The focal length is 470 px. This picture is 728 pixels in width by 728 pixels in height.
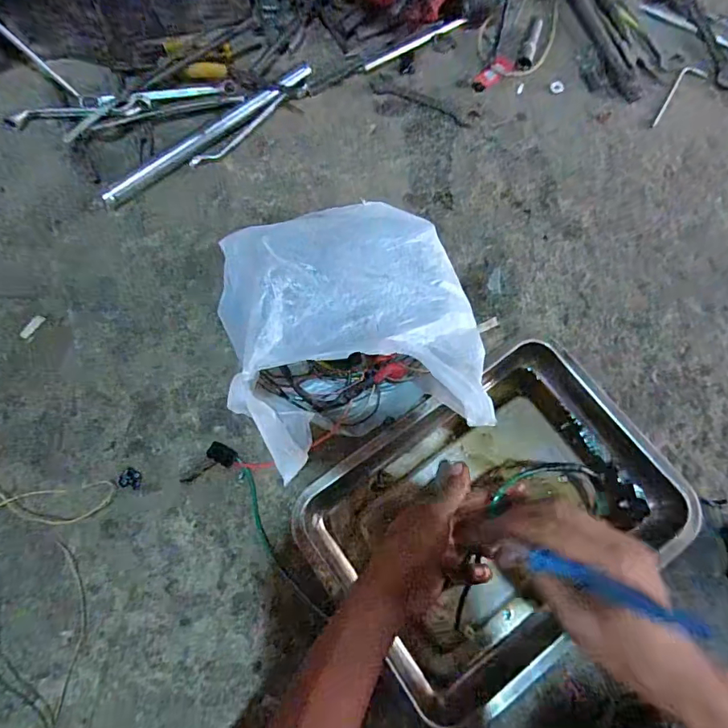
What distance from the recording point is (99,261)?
24.58 inches

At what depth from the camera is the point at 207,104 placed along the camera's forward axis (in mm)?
648

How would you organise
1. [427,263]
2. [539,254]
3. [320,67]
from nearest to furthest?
[427,263]
[539,254]
[320,67]

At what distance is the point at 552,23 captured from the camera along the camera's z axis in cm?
67.2

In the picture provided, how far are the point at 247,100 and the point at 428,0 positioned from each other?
28.2cm

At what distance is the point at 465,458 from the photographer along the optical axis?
0.53 metres

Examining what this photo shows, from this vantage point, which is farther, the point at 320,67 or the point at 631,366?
the point at 320,67

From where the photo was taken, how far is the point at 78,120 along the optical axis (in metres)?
0.65

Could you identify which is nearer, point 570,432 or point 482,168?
point 570,432

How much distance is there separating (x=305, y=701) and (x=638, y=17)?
0.93 m

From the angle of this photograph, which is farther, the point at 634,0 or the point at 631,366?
the point at 634,0

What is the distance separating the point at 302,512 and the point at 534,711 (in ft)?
0.97

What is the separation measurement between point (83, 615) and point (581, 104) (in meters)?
0.88

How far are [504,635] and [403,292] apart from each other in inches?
14.30

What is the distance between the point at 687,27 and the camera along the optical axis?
2.200 feet

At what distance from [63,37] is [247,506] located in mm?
685

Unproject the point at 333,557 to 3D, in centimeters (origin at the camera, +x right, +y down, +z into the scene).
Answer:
(-3.1, 19.8, 47.7)

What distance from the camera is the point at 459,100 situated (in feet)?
2.14

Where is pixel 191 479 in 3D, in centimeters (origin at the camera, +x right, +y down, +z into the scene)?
(-20.0, 13.4, 54.1)

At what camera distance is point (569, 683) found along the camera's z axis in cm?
46.0

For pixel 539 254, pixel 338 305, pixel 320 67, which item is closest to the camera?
pixel 338 305

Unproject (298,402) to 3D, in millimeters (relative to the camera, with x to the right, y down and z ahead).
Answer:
(-76, 44, 541)

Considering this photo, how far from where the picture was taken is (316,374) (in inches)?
21.94
